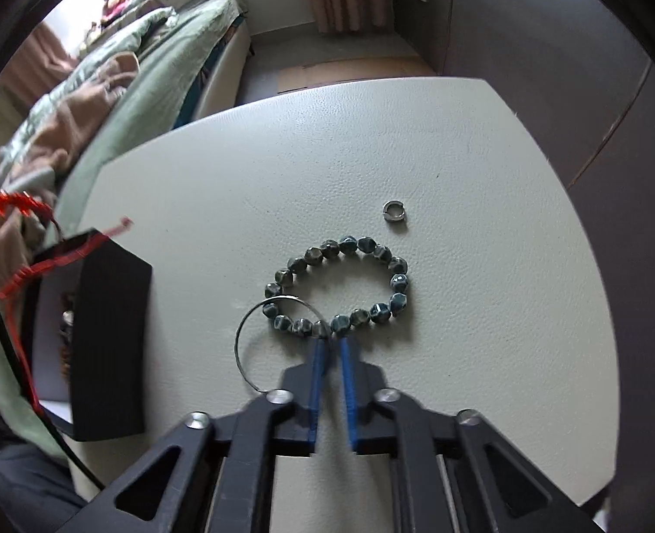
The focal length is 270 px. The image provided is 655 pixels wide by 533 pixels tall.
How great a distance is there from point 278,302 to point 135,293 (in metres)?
0.097

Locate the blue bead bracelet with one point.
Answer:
(338, 286)

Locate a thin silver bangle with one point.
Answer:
(249, 338)

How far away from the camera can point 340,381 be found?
11.9 cm

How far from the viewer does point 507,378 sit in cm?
10.4

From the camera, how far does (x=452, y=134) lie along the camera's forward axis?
0.162 metres

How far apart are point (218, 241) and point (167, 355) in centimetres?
7.8

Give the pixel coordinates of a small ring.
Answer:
[394, 211]

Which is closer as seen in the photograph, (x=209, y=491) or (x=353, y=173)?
(x=209, y=491)

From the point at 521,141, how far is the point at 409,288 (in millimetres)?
160

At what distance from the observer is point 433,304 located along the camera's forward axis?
0.125 metres

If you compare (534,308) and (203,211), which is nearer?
(534,308)

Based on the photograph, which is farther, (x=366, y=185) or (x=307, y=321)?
(x=366, y=185)

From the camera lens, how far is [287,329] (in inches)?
5.07

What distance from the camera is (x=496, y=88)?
21.07 inches

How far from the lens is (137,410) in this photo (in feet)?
0.383

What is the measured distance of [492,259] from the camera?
0.127 metres

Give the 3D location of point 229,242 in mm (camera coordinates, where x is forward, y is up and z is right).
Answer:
(154, 15, -59)

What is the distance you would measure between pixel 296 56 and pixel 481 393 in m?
1.495

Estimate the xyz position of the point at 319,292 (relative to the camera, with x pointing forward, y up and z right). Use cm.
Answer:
(13.6, -1.3, -0.4)
